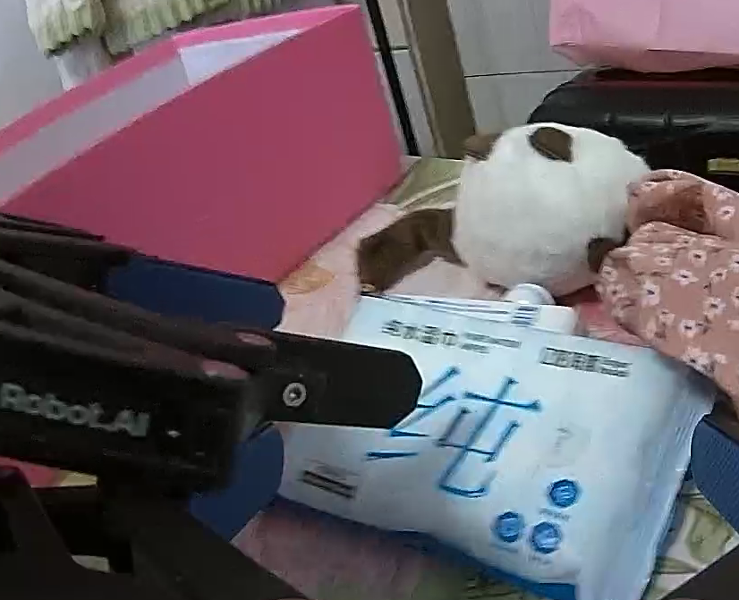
> Where along the depth axis is the surface at (177, 172), counting from the camera?
a: 0.28 metres
b: 0.18 metres
a
> Straight-line distance, the surface at (577, 115) to the surface at (654, 71)?
a: 0.12 metres
b: 0.07 metres
a
> Could you estimate how far the surface at (654, 71) is from the camera?
a: 0.46 metres
b: 0.75 metres
b
> Given the surface at (85, 7) and the surface at (291, 204), return the one farther from the camera.
a: the surface at (85, 7)
b: the surface at (291, 204)
a
> What depth would a depth sensor at the camera report for the surface at (577, 115)?
a: 0.78 metres
b: 0.39 metres
a
> is the surface at (578, 341) behind the surface at (505, 550) depth-wise
a: Yes
b: No
a
